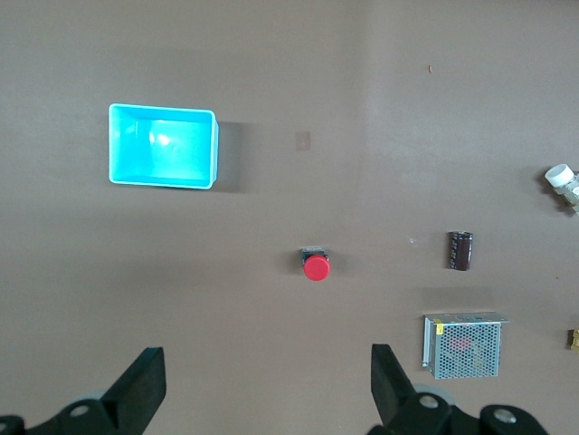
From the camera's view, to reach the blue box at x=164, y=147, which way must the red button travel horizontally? left
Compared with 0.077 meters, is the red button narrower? yep
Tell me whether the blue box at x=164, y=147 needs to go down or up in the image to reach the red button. down
